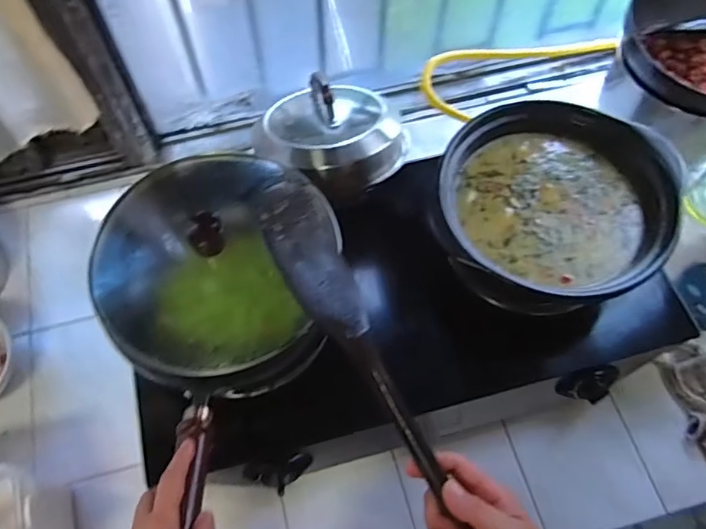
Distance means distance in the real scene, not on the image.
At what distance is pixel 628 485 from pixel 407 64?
73.2 cm

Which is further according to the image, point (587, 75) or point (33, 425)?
point (587, 75)

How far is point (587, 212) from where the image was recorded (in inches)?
26.55

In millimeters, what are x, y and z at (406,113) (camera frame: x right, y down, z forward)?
(80, -229, 837)

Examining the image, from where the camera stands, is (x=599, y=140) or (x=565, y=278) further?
(x=599, y=140)

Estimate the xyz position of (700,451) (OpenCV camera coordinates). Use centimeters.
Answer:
(42.8, 23.4, 66.9)

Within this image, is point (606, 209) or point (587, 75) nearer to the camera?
point (606, 209)

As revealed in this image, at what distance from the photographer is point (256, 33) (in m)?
0.844

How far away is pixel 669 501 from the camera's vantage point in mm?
650

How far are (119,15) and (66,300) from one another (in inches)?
16.33

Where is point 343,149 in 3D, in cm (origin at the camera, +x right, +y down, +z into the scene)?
(-1.5, -16.6, 79.2)

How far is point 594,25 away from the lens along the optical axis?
983 mm

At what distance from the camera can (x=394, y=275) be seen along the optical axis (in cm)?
74.2

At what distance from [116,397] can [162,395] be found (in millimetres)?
193

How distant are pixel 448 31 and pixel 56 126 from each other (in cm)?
64.1

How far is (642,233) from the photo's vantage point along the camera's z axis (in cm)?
65.4

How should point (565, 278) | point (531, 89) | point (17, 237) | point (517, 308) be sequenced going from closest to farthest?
point (565, 278) < point (517, 308) < point (17, 237) < point (531, 89)

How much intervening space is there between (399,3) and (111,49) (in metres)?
0.442

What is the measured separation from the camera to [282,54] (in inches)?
34.96

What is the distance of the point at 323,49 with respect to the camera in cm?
89.5

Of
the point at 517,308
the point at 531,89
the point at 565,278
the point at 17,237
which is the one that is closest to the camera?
the point at 565,278

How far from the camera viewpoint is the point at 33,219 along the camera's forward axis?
2.722 ft

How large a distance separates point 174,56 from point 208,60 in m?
0.055
